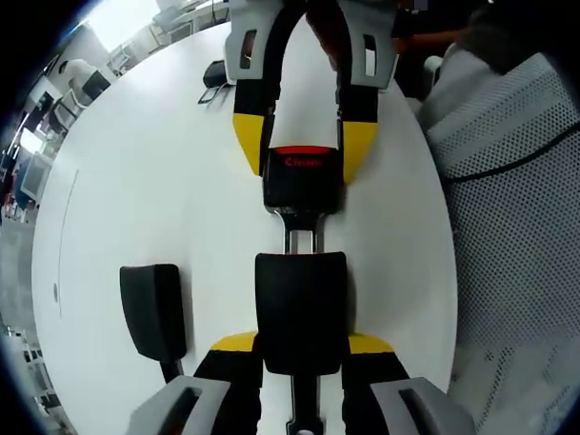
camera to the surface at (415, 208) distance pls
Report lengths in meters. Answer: 0.134 m
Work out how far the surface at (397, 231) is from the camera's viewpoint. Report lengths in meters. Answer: 0.131 m
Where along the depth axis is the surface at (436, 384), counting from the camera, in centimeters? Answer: 8.9 cm
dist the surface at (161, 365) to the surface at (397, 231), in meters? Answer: 0.211 m
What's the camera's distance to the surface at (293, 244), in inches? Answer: 5.4 in
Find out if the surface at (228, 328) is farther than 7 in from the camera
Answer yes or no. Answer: no
